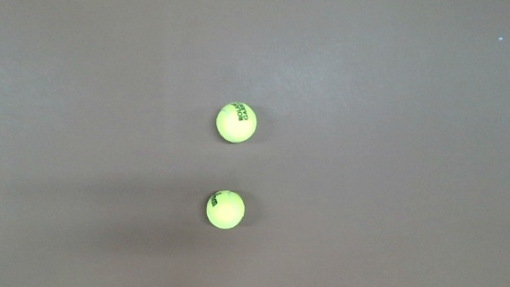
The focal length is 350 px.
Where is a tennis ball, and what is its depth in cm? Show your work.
Pixel: (237, 117)
Edges: (227, 104), (245, 139)
Span in the image = sqrt((245 - 227)^2 + (139 - 104)^2) = 39 px
Physical span ≈ 6.5 cm
Distance = focal length * physical span / span in the image = 350 * 6.5 / 39 = 58.3 cm
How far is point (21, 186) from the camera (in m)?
0.65
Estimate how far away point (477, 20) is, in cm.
58.9
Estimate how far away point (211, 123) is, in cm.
62.6
